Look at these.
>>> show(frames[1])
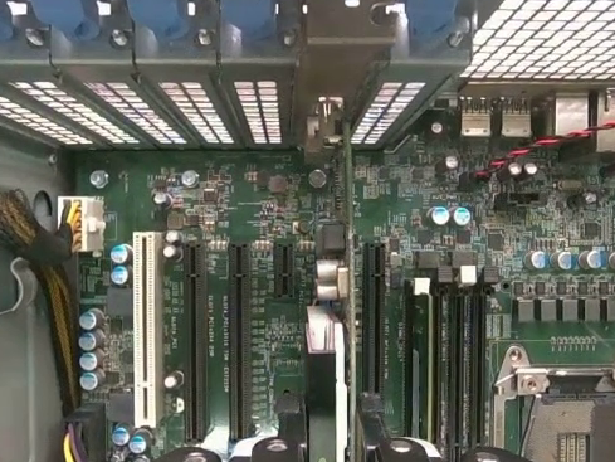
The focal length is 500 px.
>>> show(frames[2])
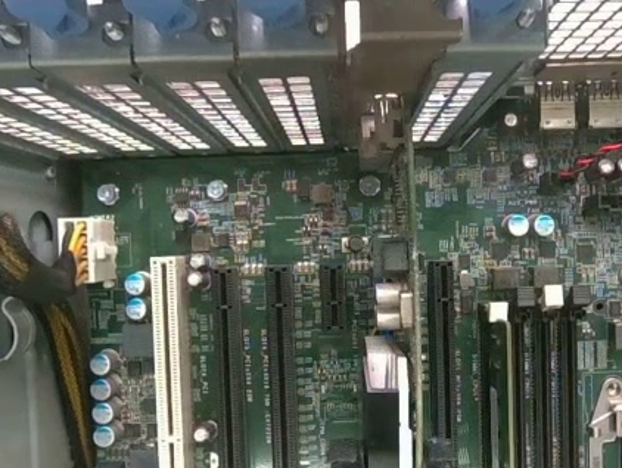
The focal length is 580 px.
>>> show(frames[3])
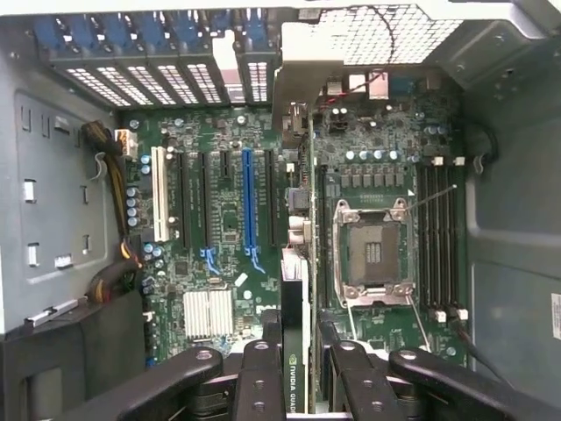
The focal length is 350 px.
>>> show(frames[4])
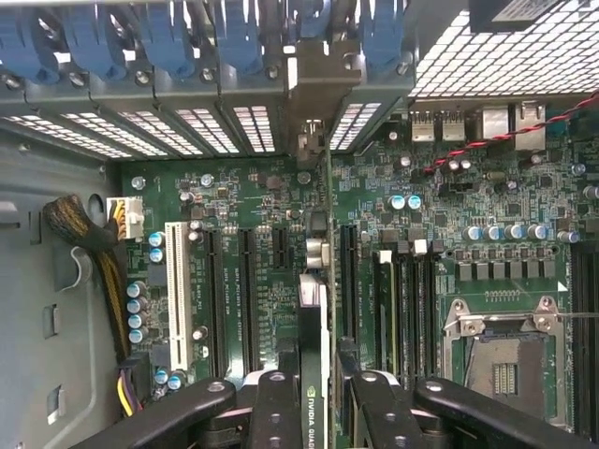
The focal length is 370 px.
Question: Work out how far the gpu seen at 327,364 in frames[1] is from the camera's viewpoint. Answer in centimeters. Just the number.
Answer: 13.8

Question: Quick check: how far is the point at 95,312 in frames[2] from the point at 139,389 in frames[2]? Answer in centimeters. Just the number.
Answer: 3.4

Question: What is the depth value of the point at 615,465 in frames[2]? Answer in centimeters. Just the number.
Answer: 21.1

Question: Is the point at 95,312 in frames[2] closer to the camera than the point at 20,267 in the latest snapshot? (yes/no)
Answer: no

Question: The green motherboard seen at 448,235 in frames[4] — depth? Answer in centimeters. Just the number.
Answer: 22.4

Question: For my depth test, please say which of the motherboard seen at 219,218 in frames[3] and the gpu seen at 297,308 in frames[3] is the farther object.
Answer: motherboard

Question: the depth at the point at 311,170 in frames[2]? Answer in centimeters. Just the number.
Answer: 22.4

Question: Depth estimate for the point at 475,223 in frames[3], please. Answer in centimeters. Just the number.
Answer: 32.1

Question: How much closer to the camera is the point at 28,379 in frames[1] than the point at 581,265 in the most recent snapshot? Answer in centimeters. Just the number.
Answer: 3.2

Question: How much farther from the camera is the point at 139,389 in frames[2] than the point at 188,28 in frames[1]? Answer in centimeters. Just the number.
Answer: 10.8

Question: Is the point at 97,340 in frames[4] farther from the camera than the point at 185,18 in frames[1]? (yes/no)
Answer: yes

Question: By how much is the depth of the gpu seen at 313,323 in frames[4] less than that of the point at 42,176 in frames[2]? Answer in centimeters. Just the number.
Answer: 7.0

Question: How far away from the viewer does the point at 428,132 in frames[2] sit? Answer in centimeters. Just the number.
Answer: 19.2

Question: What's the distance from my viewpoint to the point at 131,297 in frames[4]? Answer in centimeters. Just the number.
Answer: 21.7

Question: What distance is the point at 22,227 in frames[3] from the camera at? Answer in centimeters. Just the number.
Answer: 19.7

